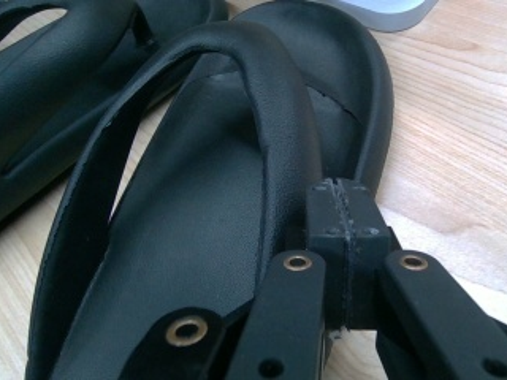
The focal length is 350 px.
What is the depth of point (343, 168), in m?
0.16
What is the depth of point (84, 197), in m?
0.15
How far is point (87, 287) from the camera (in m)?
0.16
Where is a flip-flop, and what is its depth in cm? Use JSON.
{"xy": [189, 241], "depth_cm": 15.9}
